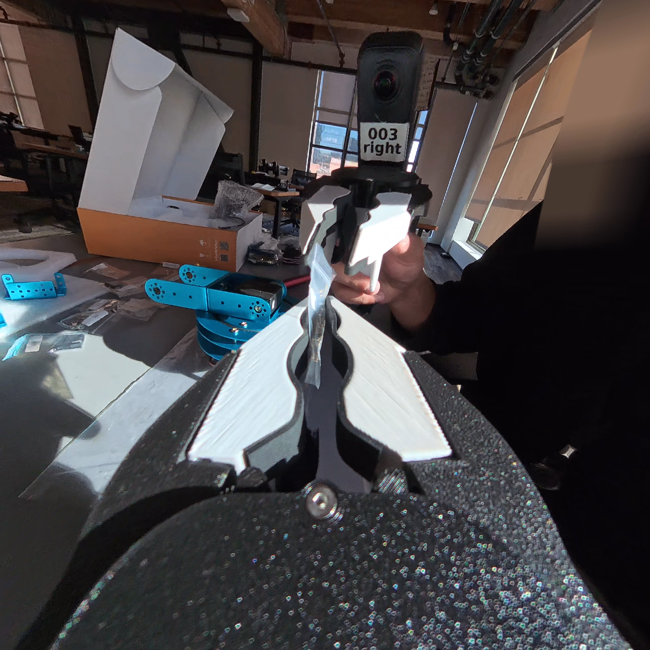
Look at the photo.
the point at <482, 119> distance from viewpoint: 4.80 m
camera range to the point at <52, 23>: 4.89 m
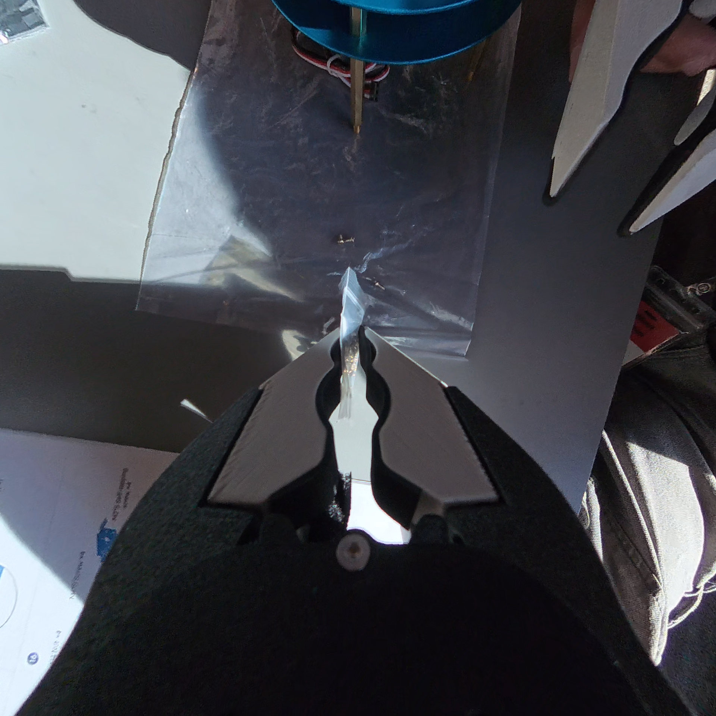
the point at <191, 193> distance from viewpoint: 0.16 m
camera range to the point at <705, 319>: 0.28 m
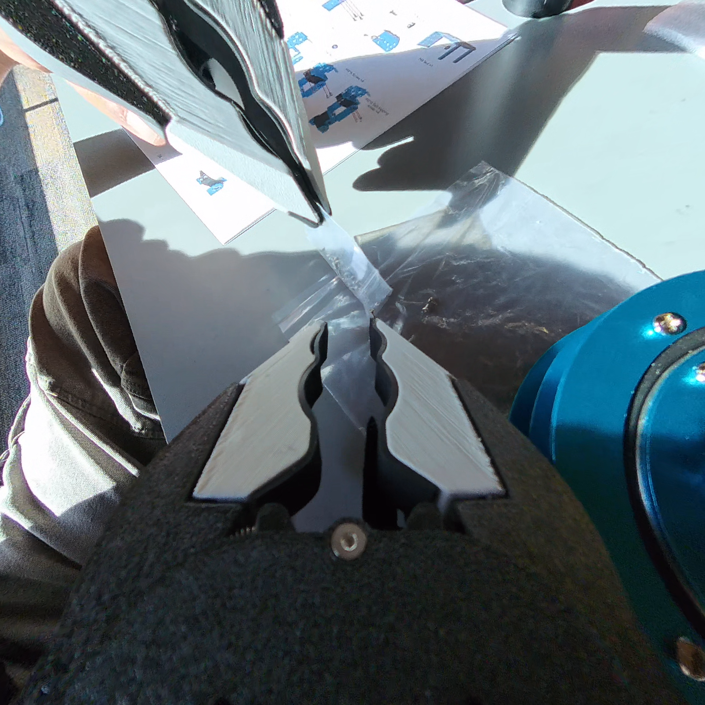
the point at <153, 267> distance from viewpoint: 0.20 m
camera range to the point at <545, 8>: 0.23 m
